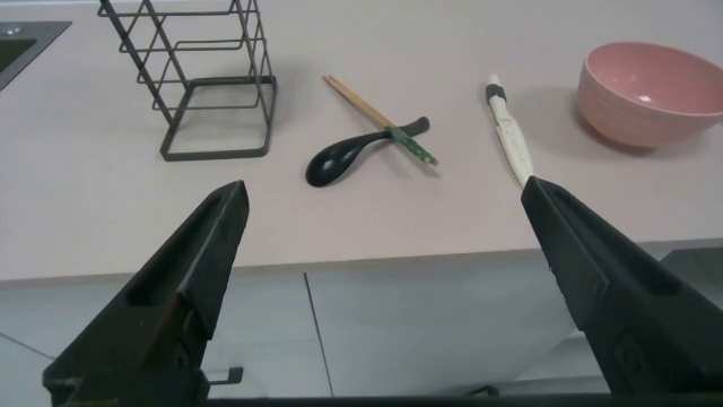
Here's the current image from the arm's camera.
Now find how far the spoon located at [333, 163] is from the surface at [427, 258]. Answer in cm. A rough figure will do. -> 13 cm
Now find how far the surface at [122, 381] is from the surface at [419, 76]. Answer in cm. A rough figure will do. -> 53 cm
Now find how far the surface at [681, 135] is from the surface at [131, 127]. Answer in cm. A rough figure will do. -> 62 cm
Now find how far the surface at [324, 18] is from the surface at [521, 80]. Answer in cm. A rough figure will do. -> 35 cm
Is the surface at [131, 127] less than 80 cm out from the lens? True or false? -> True
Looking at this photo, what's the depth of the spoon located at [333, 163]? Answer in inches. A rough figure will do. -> 15 in
